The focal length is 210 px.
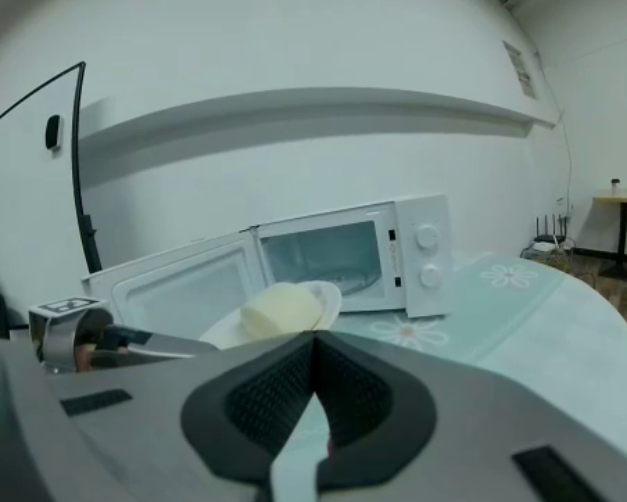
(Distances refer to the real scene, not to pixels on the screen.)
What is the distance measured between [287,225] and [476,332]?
1.484 ft

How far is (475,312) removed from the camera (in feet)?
1.265

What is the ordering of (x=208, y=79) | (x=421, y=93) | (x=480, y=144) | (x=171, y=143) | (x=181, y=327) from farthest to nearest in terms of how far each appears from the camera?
(x=480, y=144)
(x=421, y=93)
(x=171, y=143)
(x=208, y=79)
(x=181, y=327)

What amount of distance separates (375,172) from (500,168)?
3.897 ft

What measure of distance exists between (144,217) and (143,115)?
409 mm

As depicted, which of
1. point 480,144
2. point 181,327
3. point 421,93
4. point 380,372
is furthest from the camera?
point 480,144

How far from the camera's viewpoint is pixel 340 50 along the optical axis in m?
0.664

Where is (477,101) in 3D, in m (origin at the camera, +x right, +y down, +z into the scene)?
(1.038, -0.894, 0.905)

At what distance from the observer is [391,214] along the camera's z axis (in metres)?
0.401

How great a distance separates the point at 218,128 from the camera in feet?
2.475

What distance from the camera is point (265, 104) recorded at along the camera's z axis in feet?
2.417

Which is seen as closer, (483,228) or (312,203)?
(312,203)

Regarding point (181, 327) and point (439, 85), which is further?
point (439, 85)

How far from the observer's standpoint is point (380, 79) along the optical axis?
72.8 centimetres

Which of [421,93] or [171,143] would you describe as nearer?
[171,143]

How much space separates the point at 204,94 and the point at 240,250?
0.607m

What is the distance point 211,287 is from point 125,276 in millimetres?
175

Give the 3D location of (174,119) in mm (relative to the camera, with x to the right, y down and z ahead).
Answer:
(-565, -510, 647)

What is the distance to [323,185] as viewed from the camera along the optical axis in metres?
0.907

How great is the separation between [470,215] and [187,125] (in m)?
1.665

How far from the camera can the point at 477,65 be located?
0.863 metres

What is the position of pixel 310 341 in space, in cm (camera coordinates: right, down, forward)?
(-0.2, 4.5, 10.2)

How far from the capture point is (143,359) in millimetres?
124
